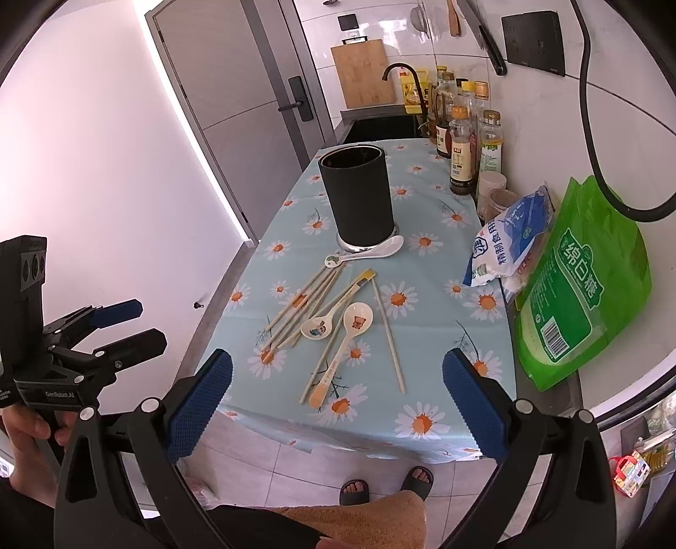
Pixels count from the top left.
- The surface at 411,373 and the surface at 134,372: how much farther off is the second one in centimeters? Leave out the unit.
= 79.0
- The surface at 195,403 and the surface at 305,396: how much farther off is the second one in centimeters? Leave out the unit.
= 23.0
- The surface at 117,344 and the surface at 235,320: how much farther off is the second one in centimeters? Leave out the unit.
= 31.2
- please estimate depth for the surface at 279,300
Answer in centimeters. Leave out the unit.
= 43.2
